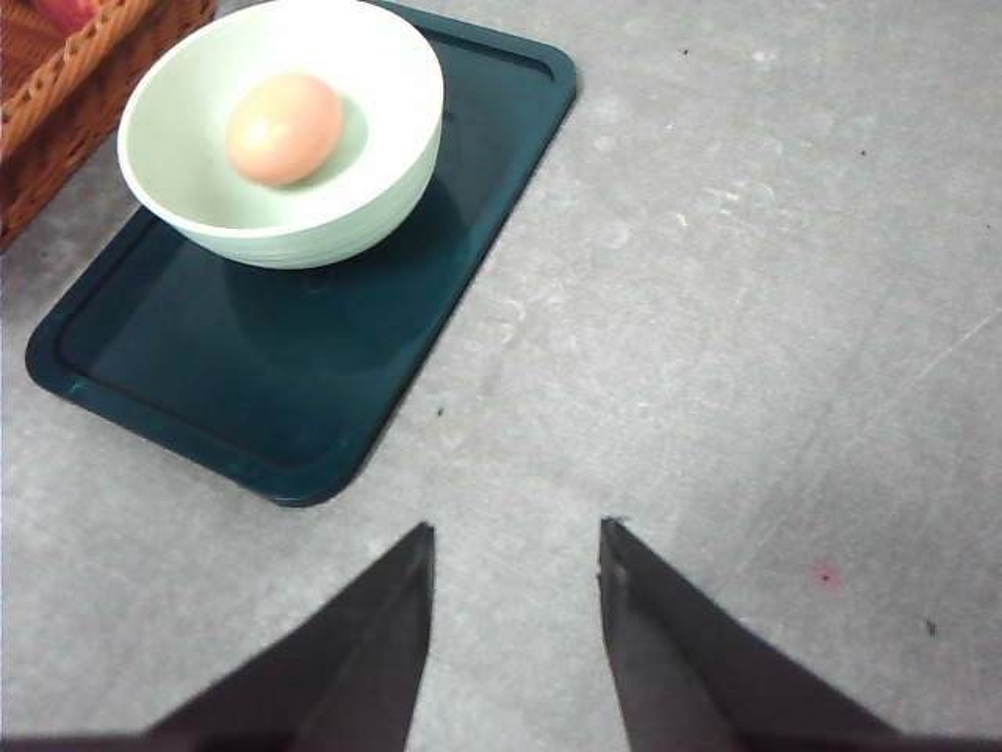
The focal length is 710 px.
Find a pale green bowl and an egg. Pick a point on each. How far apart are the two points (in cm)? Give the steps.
Pale green bowl: at (318, 220), depth ~ 26.2 cm
Egg: at (284, 129), depth ~ 31.1 cm
Gap across the image ~ 5.8 cm
Depth gap = 31.1 - 26.2 = 4.9 cm
Distance = sqrt(gap across the image**2 + depth gap**2) = sqrt(5.8**2 + 4.9**2) = 7.6 cm
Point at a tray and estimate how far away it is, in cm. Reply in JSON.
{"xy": [266, 375], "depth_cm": 30.0}
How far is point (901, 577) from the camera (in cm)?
25.5
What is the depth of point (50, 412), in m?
0.301
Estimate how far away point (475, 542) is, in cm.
26.8
